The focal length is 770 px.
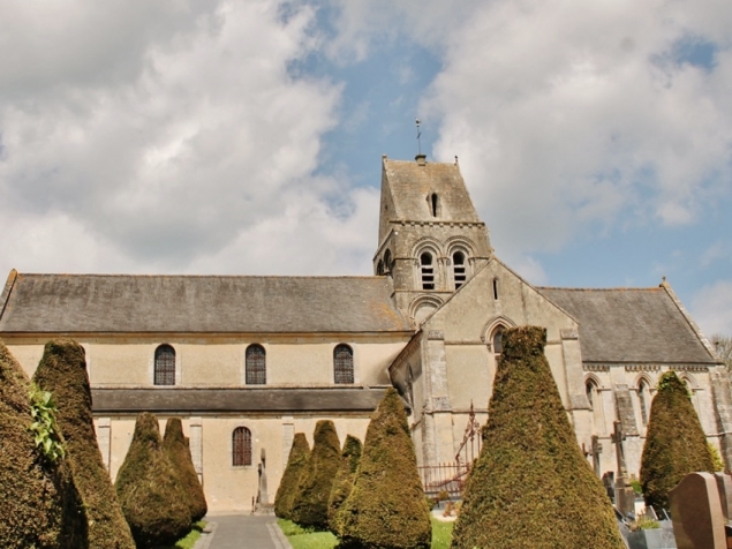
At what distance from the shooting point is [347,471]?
64.3ft

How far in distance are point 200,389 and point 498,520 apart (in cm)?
2482

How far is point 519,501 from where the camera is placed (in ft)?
31.6

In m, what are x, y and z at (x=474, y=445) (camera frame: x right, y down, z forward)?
(3.98, 6.28, 28.33)

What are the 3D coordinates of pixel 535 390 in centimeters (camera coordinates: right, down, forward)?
(231, 158, 1054)

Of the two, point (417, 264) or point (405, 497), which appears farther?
point (417, 264)

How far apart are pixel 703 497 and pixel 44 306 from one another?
98.0 ft

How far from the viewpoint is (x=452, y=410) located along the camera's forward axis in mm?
28814

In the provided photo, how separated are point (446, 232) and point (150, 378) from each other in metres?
15.5

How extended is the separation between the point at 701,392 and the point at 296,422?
1810cm

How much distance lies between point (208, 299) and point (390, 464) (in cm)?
2144

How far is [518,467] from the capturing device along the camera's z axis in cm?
989

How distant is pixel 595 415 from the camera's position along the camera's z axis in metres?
33.0

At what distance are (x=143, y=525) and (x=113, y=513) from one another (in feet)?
22.5

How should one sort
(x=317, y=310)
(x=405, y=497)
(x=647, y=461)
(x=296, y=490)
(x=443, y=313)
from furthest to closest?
(x=317, y=310)
(x=443, y=313)
(x=296, y=490)
(x=647, y=461)
(x=405, y=497)

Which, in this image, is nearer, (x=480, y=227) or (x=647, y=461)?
(x=647, y=461)

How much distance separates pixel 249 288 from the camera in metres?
36.5

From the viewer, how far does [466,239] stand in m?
37.8

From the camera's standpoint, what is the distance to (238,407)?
30.8 metres

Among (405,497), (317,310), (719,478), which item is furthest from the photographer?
(317,310)

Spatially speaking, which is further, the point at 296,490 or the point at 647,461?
the point at 296,490

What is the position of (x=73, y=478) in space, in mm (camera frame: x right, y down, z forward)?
(-3047, 2118, 8015)

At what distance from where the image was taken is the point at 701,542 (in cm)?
1049
